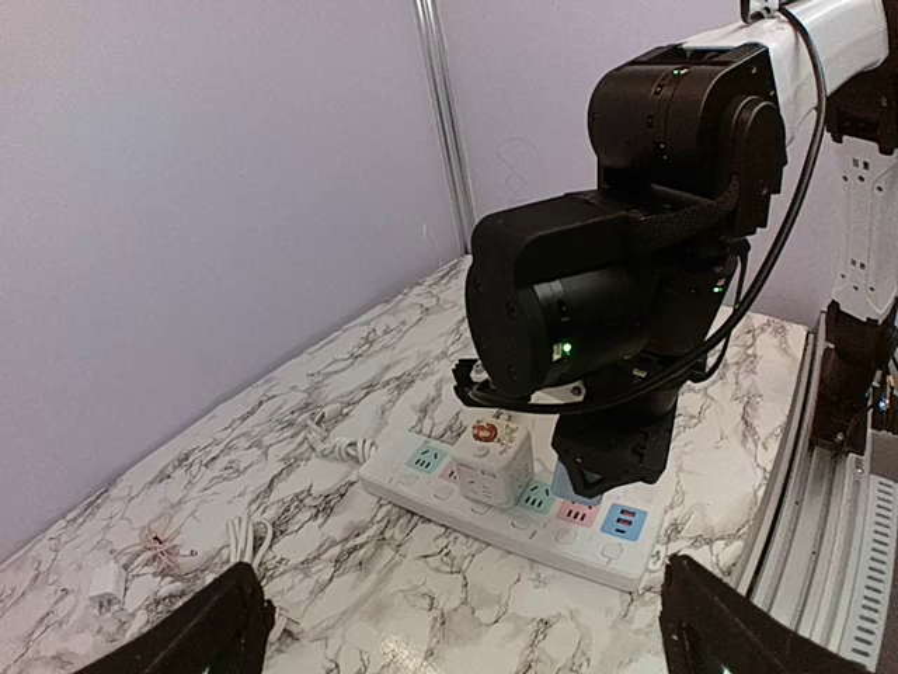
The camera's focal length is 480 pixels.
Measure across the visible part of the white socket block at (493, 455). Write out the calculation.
True span ≈ 7.5 cm
Endpoints: (479, 500), (505, 421)
Apparent span = sqrt((505 - 479)^2 + (500 - 421)^2) = 83 px
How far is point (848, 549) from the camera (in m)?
0.302
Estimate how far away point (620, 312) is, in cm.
17.5
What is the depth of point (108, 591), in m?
0.370
